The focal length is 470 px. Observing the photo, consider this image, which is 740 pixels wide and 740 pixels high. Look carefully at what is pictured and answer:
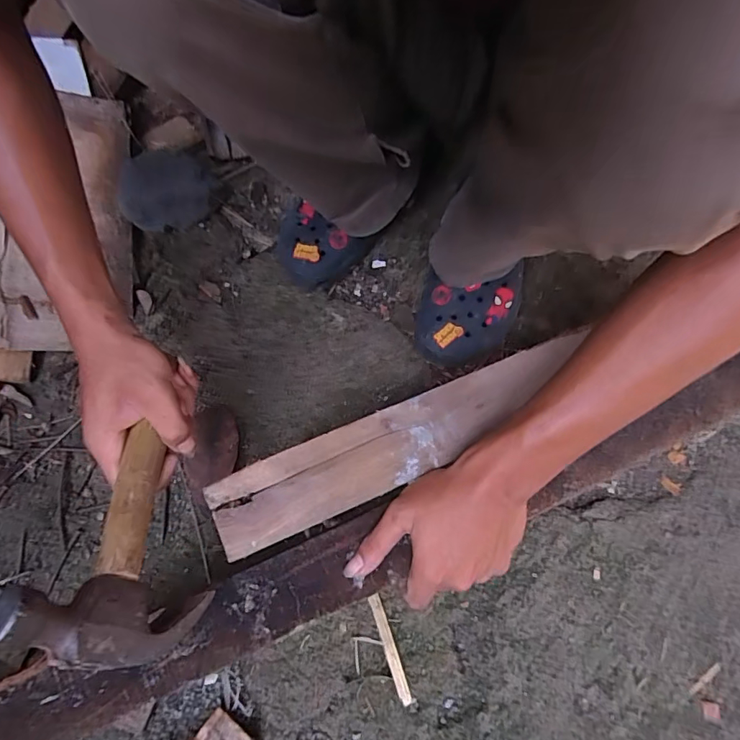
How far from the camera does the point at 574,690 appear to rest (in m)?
0.435

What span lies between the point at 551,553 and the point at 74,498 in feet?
1.620

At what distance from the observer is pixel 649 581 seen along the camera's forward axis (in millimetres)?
475

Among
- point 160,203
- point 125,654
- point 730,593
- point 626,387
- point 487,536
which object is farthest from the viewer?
point 160,203

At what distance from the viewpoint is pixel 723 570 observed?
1.573 ft

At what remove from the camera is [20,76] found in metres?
0.312

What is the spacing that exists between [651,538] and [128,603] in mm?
487

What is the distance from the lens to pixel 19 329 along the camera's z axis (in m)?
0.495

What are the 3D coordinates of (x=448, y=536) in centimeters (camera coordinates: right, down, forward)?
(5.7, 12.3, 34.6)

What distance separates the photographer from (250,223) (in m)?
0.611

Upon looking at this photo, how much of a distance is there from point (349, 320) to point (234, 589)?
1.063 ft

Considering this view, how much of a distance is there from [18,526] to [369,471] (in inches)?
14.57

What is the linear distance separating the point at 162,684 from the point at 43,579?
0.671 ft

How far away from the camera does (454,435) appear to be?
0.404 metres

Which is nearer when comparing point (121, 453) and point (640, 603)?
point (121, 453)

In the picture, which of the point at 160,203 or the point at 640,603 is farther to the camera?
the point at 160,203

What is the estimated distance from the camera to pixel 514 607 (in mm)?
461

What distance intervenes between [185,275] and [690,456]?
61.8 centimetres

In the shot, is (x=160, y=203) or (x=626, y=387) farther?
(x=160, y=203)

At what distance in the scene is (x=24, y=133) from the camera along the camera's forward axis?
12.47 inches

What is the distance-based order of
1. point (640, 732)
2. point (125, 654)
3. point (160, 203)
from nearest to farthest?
point (125, 654), point (640, 732), point (160, 203)

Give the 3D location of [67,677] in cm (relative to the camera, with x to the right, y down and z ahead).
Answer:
(-22.1, 22.5, 32.2)

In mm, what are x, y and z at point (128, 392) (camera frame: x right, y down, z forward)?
(-170, 16, 320)
